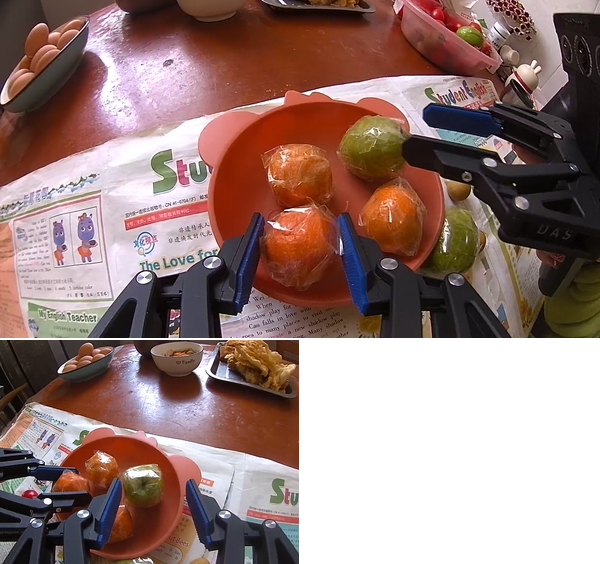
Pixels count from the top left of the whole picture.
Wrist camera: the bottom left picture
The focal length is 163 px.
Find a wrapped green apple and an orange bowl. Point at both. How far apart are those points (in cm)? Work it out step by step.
Wrapped green apple: at (142, 489), depth ~ 13.0 cm
Orange bowl: at (176, 487), depth ~ 15.0 cm
Difference in the image plane ~ 3.2 cm
Depth difference = 15.0 - 13.0 = 2.0 cm
Straight-line distance = sqrt(difference in the image plane**2 + depth difference**2) = sqrt(3.2**2 + 2.0**2) = 3.8 cm
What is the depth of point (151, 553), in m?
0.13
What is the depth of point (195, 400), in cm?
27.0
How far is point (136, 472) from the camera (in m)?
0.14
